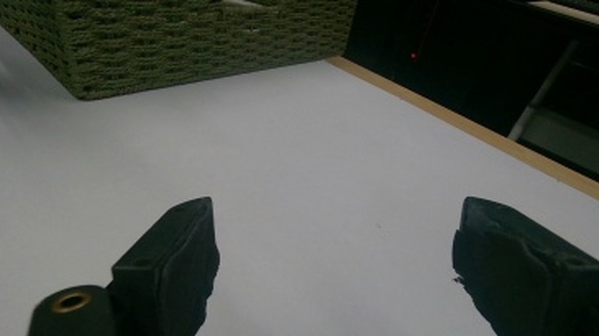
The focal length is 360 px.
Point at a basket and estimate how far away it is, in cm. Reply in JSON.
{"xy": [171, 33], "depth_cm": 33.0}
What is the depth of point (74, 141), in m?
0.265
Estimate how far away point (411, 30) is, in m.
1.744
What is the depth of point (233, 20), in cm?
36.8
